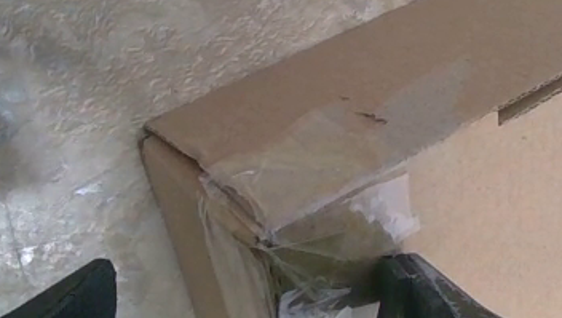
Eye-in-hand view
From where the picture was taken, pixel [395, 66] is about 17.4 centimetres away.
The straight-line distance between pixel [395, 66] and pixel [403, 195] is 4.5 centimetres.
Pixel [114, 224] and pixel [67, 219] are 1.3 centimetres apart.
